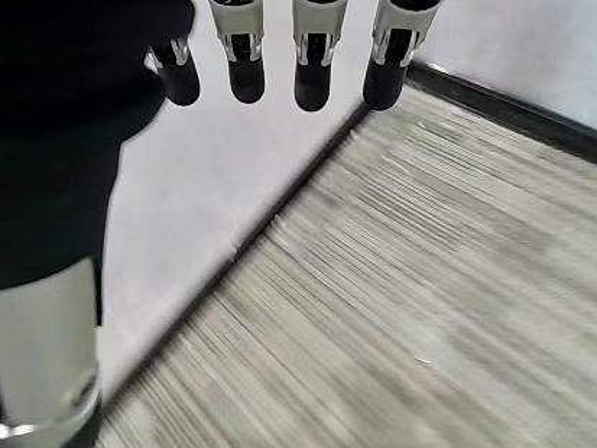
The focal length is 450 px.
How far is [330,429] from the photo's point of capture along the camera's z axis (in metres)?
0.677

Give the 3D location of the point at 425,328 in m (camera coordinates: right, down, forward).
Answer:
(0.189, 0.156, 0.702)

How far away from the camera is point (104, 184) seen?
0.064 meters

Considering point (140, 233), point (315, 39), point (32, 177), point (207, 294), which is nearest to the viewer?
point (32, 177)

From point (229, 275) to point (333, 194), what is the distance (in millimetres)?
247

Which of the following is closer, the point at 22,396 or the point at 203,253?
the point at 22,396

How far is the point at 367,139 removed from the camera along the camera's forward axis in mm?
903

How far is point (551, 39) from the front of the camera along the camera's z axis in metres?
0.647

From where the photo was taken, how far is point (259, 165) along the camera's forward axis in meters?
0.719

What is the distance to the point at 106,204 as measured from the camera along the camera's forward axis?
0.067m

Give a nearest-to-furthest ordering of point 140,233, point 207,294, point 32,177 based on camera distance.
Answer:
1. point 32,177
2. point 140,233
3. point 207,294

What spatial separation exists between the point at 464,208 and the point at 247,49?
69.1 cm

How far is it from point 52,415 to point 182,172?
55.9 centimetres

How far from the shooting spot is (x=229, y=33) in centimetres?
13.7

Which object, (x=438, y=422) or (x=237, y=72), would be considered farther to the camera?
(x=438, y=422)

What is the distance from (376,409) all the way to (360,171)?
420mm

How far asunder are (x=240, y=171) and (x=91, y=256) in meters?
0.634

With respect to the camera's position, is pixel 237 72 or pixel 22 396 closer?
pixel 22 396

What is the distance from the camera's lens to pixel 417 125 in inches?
35.08

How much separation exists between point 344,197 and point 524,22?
1.274ft

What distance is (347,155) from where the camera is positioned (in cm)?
89.1

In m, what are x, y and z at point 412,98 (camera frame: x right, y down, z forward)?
(0.224, -0.248, 0.903)

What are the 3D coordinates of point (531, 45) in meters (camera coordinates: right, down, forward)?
(0.337, -0.260, 0.672)
